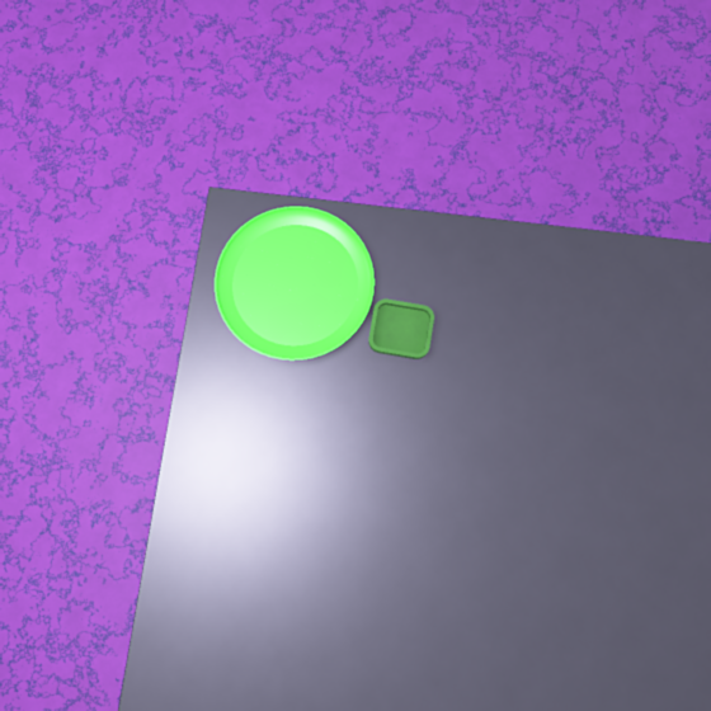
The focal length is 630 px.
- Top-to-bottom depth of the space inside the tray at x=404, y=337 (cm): 1.3 centimetres
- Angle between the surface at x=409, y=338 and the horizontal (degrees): 0 degrees
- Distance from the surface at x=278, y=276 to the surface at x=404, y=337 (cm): 24.8 centimetres
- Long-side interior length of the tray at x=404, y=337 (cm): 9.2 centimetres
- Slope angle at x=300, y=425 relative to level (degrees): 0 degrees
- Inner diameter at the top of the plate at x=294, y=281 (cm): 27.4 centimetres
